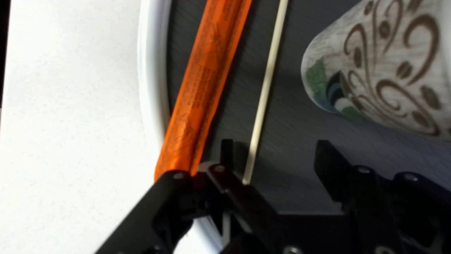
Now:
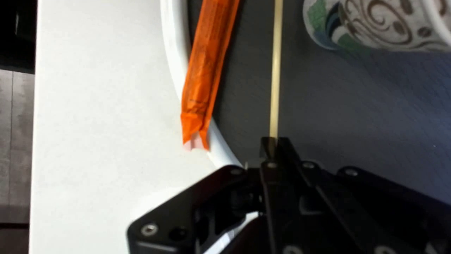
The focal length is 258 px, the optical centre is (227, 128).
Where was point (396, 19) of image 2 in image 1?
[416, 109]
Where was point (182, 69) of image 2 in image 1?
[157, 143]
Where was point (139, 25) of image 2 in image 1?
[116, 87]
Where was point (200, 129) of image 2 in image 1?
hidden
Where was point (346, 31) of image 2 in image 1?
[351, 105]
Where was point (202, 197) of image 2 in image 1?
on the gripper
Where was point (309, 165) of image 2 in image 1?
on the gripper
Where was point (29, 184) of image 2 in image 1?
hidden
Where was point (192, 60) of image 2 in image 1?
[170, 131]
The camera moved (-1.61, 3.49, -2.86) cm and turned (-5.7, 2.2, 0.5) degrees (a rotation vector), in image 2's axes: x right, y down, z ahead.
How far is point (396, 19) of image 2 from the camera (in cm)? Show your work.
Match in image 1: (416, 109)
Lens distortion: small
Without the rotation = (416, 109) rotated by (5.7, -2.2, -0.5) degrees = (403, 82)
Disparity in y = 82 - 19 = 63 px
Pixels from centre = 82 - 128 = -46 px
Depth = (focal length * move down - pixels from centre * move ahead) / disparity = (258 * 3.49 - (-46) * (-2.86)) / 63 = (900.42 - 131.56) / 63 = 768.86 / 63 = 12.2 cm
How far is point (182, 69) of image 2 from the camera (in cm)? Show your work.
Match in image 1: (157, 143)
Lens distortion: small
Without the rotation = (157, 143) rotated by (5.7, -2.2, -0.5) degrees = (146, 118)
Disparity in y = 118 - 69 = 49 px
Pixels from centre = 118 - 128 = -10 px
Depth = (focal length * move down - pixels from centre * move ahead) / disparity = (258 * 3.49 - (-10) * (-2.86)) / 49 = (900.42 - 28.6) / 49 = 871.82 / 49 = 17.8 cm
